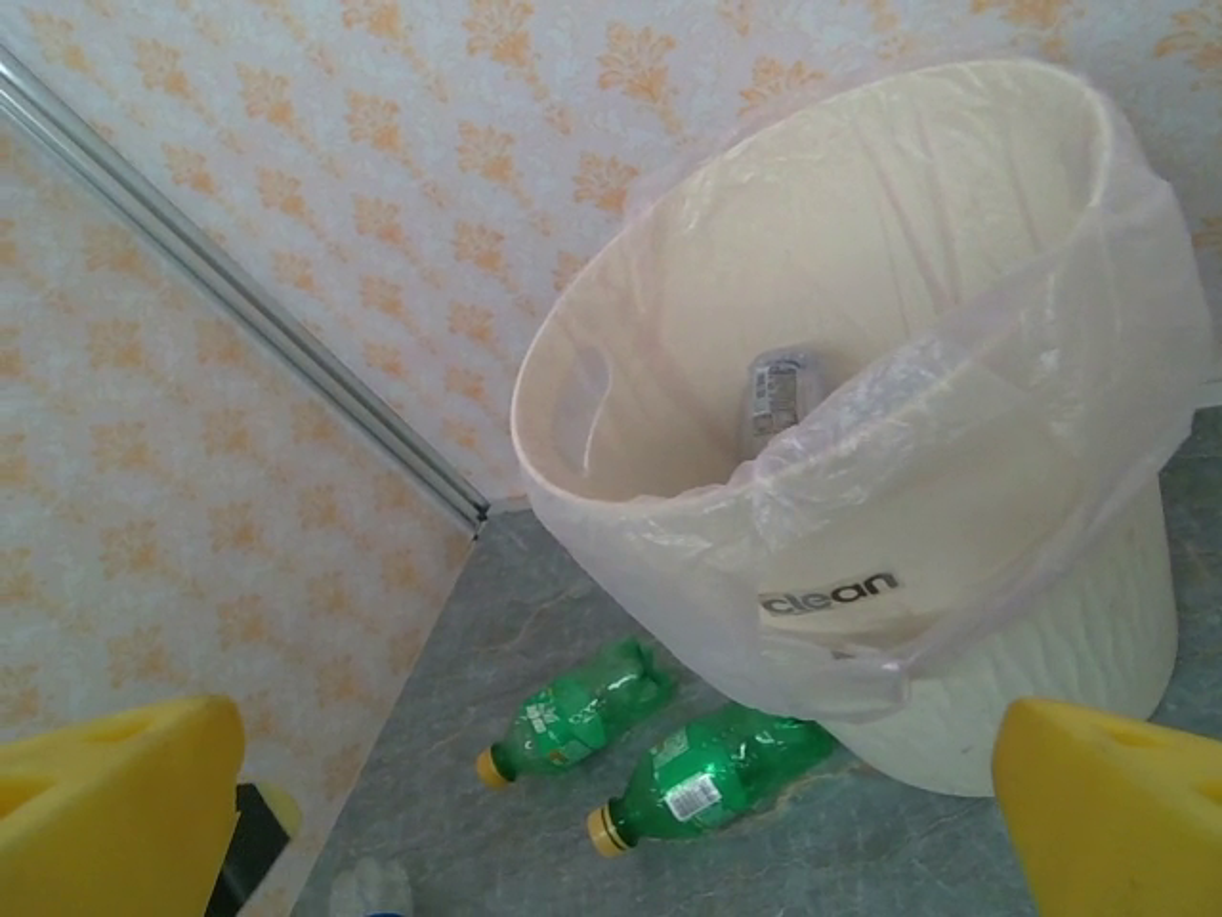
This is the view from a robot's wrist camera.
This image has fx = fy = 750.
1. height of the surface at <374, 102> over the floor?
Its height is 417mm.
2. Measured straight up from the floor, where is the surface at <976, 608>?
Its height is 218mm.
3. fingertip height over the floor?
The drop is 375mm.
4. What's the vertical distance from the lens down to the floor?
The camera is at 448mm.
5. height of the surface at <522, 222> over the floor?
Its height is 285mm.
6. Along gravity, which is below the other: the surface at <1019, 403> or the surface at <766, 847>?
It's the surface at <766, 847>.
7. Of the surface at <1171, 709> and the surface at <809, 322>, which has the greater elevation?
It's the surface at <809, 322>.
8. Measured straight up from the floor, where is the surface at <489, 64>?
Its height is 393mm.
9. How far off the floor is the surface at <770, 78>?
It's 297mm up.
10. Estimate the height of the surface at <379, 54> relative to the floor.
It's 438mm up.
